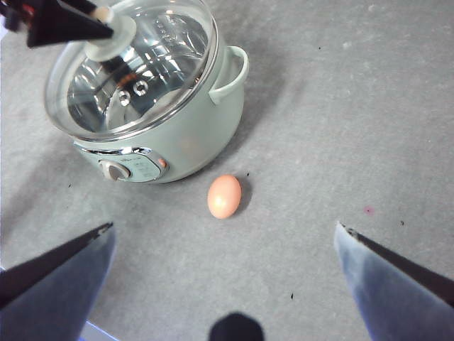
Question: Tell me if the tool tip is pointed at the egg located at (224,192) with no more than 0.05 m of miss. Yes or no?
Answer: no

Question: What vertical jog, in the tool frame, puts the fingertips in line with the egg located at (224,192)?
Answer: down 0.098 m

